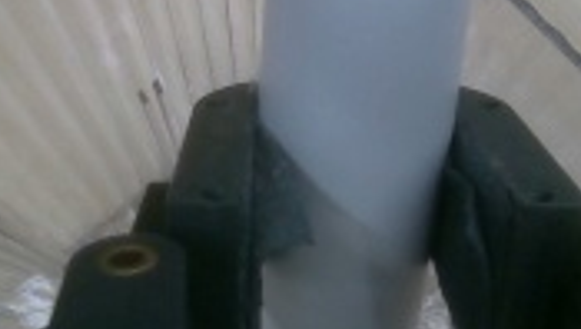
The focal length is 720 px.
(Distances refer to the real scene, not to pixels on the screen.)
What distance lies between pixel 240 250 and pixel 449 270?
3.0cm

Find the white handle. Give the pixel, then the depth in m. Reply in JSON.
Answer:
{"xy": [370, 8], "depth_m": 0.079}

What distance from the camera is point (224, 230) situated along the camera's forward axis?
73mm

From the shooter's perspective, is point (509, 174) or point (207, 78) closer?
point (509, 174)

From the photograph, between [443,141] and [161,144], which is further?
[161,144]

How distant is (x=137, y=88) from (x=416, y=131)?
0.12 meters

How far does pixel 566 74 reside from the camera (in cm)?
20.3

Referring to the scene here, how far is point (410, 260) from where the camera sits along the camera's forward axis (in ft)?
0.31

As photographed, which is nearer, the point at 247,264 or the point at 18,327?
the point at 247,264

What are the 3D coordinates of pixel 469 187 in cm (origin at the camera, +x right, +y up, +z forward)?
(2.1, -0.3, 8.7)

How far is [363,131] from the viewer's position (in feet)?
0.28

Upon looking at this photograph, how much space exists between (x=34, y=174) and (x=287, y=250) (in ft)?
0.38

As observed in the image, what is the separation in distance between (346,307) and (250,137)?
2.6cm

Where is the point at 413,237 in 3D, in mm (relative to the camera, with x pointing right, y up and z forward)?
(16, -9, 94)

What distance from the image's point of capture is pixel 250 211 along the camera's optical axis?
0.255ft

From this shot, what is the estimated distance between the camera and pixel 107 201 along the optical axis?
187 millimetres

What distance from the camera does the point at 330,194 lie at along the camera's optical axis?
8.9cm

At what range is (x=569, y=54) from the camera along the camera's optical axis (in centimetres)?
20.5
